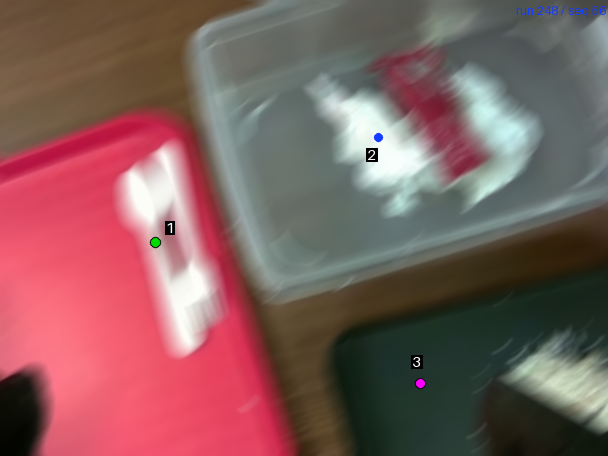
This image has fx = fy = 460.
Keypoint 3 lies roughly 28.7cm from the fingertips.
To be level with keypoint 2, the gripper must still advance 26.9cm.
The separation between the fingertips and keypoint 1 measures 28.8cm.
